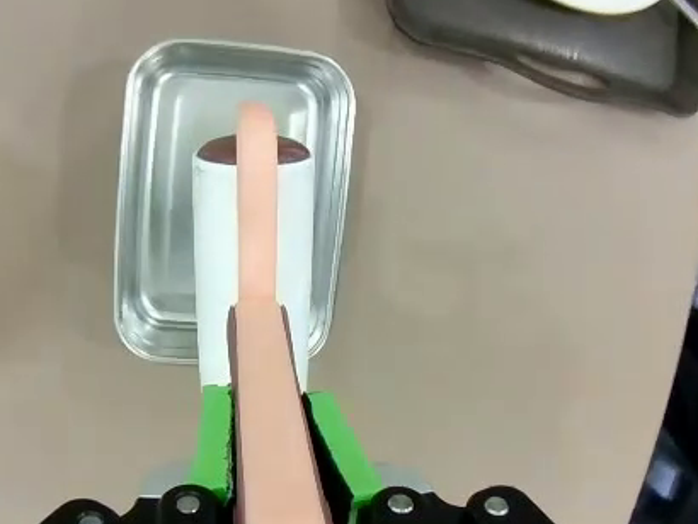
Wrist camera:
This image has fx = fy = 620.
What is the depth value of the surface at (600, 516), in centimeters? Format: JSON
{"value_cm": 53.2}

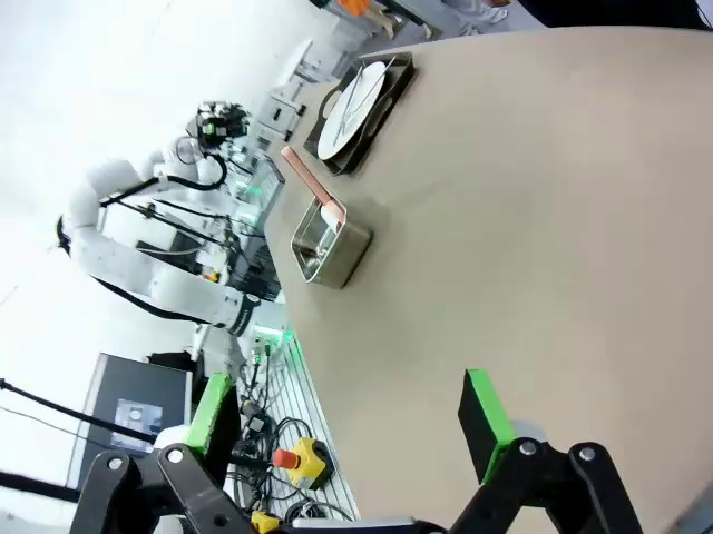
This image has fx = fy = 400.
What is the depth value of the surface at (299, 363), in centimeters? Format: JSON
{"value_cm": 100.3}

